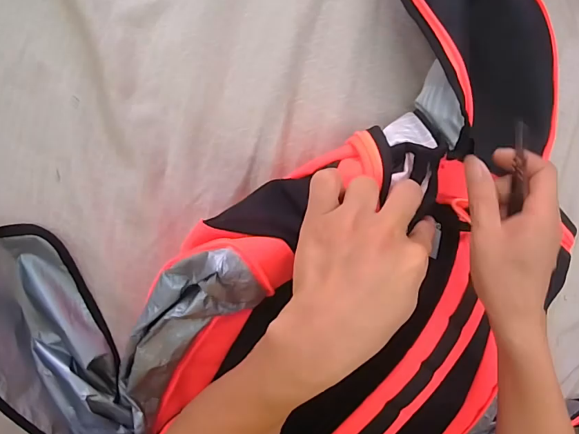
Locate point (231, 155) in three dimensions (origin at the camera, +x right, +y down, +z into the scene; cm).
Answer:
(-5.4, -5.5, 38.4)

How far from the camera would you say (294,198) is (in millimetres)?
322

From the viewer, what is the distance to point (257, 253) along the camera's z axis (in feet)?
0.990

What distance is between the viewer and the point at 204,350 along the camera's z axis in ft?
1.224

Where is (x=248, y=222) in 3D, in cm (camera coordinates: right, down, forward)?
(-3.1, 0.5, 31.6)

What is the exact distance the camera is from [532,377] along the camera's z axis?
0.898 ft

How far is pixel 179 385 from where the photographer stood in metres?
0.394

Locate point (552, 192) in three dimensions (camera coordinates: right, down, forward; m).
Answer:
(0.192, -0.016, 0.268)

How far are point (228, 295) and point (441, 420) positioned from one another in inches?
11.71

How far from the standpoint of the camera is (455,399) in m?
0.420

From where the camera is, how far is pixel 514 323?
0.897ft

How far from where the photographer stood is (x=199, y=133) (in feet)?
1.216

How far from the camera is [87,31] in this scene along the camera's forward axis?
312 millimetres
